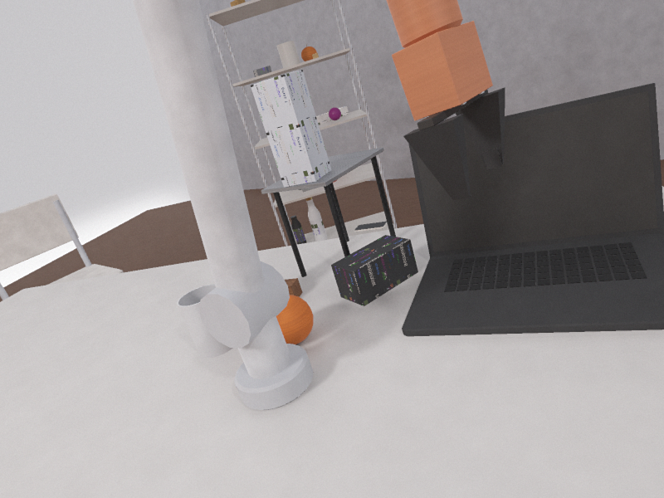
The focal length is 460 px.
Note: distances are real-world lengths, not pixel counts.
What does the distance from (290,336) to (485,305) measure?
28.4cm

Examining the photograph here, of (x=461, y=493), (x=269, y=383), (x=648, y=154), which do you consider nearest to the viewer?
(x=461, y=493)

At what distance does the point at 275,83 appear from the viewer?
0.764 m

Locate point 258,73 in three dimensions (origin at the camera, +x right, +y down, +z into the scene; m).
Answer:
(-0.304, -0.728, 1.901)

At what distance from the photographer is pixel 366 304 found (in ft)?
2.515

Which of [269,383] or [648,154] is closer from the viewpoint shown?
[269,383]

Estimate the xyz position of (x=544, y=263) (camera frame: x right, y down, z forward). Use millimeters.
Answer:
(324, 22, 702)

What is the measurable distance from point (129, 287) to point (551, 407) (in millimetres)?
1084

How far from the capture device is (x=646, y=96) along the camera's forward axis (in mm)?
646

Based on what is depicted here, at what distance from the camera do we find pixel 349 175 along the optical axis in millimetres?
2189

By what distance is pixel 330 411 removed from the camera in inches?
21.65

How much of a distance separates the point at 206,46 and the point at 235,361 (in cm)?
46.3

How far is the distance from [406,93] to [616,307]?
1.335ft

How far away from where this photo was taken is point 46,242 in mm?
2223

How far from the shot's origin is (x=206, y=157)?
47.5 centimetres

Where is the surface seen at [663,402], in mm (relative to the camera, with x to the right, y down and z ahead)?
(310, 144, 429)

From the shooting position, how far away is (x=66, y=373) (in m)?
0.851

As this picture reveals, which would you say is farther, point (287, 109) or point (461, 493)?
point (287, 109)

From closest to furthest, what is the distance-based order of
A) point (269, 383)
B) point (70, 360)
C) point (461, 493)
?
point (461, 493) → point (269, 383) → point (70, 360)

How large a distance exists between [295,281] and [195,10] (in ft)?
1.719

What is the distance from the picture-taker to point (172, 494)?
19.65 inches

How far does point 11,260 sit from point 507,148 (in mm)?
2260

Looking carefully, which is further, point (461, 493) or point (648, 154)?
point (648, 154)
